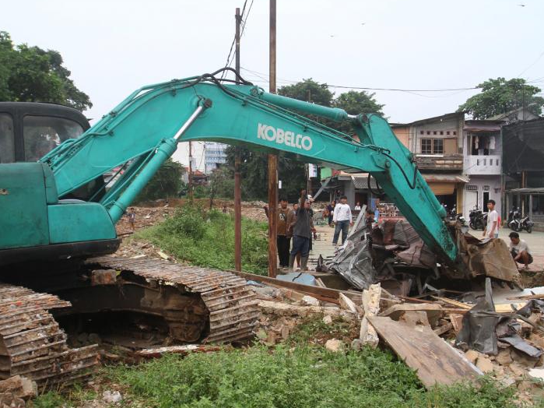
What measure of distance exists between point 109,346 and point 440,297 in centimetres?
538

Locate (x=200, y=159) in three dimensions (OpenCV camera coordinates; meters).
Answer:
(-9.39, -5.87, 71.04)

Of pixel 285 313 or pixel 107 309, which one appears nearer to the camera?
pixel 107 309

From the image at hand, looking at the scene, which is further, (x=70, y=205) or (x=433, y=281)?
(x=433, y=281)

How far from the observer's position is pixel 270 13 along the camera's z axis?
10034 millimetres

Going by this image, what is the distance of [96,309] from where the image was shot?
508 cm

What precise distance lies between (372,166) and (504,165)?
26.1 m

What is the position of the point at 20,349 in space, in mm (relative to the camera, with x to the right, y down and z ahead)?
(-1637, 951, 3482)

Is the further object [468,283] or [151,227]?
[151,227]

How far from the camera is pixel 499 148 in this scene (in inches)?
1334

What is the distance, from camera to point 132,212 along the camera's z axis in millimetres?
21528

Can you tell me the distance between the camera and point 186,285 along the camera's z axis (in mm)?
4730

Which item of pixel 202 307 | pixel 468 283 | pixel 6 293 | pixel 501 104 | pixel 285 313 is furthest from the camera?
pixel 501 104

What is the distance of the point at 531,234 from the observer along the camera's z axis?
23.4 m

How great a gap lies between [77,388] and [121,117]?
2476 millimetres

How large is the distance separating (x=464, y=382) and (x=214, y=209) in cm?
1723

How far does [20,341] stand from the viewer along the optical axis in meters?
3.49

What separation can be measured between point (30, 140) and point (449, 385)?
4.14m

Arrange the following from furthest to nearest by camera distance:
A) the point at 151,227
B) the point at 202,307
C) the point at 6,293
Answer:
the point at 151,227 > the point at 202,307 > the point at 6,293

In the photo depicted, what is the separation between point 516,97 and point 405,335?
145 feet

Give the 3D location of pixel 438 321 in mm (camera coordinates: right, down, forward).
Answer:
(1953, 1377, 6629)

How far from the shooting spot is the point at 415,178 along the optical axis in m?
8.10

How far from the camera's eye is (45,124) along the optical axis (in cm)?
508
